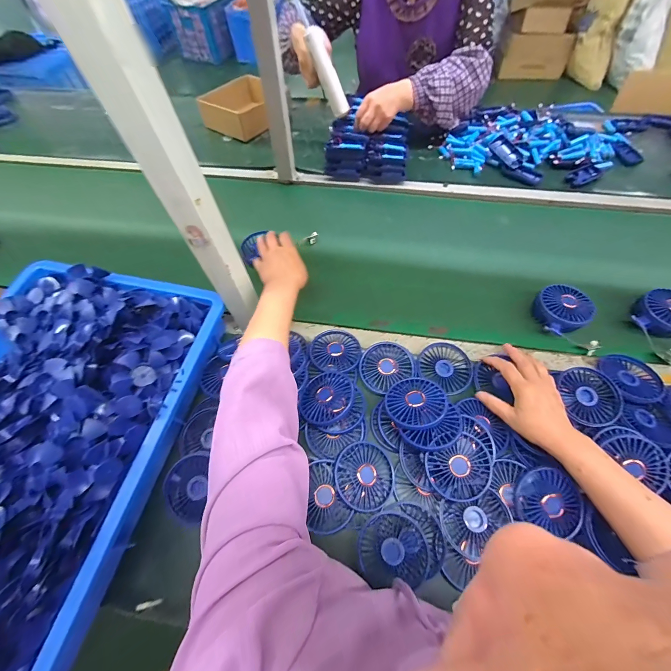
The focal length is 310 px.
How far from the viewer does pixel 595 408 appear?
1.497ft

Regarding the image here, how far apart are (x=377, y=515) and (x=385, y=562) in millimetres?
52

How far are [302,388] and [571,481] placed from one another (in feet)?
1.25

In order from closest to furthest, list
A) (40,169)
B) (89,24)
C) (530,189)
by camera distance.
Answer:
(89,24), (530,189), (40,169)

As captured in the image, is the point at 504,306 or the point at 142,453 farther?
the point at 504,306

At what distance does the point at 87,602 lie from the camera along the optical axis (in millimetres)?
341

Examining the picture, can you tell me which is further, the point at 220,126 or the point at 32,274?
the point at 220,126

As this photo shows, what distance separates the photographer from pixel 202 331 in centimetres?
47.6

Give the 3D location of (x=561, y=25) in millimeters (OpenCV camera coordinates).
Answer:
(1375, -1887, 1868)

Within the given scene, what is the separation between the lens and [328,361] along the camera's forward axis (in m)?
0.51

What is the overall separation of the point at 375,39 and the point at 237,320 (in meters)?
0.81

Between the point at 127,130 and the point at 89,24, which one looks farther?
the point at 127,130

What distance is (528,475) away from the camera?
1.344ft

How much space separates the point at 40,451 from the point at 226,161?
0.72 m

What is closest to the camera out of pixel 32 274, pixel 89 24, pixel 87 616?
pixel 89 24

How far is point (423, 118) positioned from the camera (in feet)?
2.47

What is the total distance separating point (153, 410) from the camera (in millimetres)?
413

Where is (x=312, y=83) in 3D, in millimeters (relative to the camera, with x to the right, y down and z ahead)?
(-56, -620, 756)

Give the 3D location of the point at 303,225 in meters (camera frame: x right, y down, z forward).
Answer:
(-0.071, -0.242, 0.677)

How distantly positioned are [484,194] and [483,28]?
0.36 meters

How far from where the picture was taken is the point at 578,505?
0.39m

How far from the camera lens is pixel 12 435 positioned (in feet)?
1.22

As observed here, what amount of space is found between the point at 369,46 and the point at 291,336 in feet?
2.68
